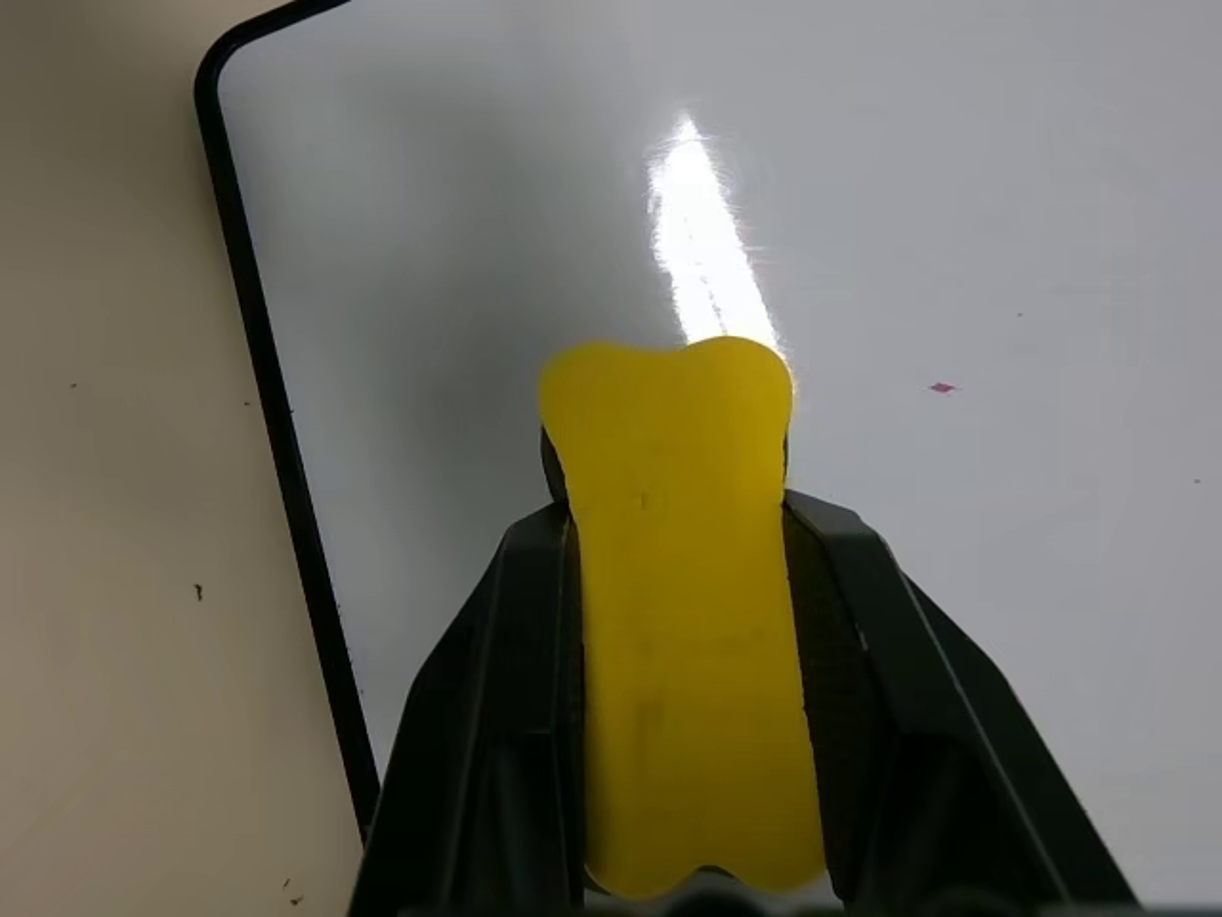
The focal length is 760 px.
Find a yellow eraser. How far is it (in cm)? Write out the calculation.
Position in the image: (678, 574)
Edges: (662, 351), (698, 865)
Size in pixels = √((698 − 662)² + (865 − 351)²) = 515 px
Actual size ≈ 5.8 cm
Distance = focal length × actual size ÷ size in pixels = 760 × 5.8 ÷ 515 = 8.6 cm
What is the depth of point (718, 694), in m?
0.078
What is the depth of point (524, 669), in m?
0.066
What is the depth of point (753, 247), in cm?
13.6
